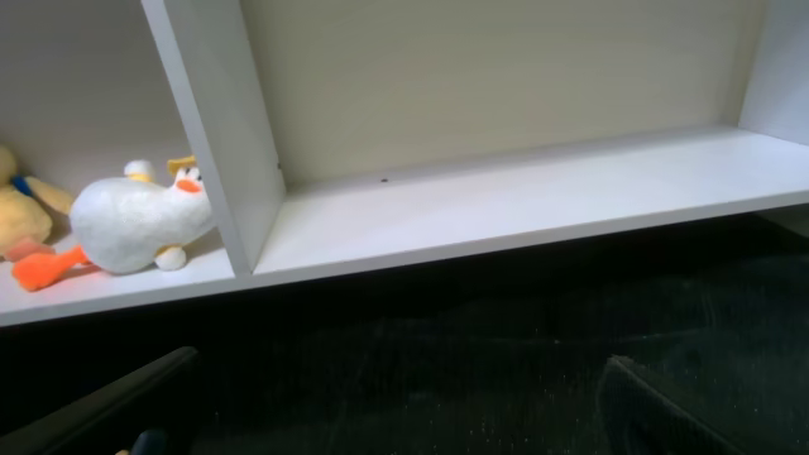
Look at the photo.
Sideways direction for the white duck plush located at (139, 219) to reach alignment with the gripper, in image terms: right.
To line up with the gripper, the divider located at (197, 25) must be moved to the right in this image.
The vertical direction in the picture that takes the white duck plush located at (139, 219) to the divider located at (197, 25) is up.
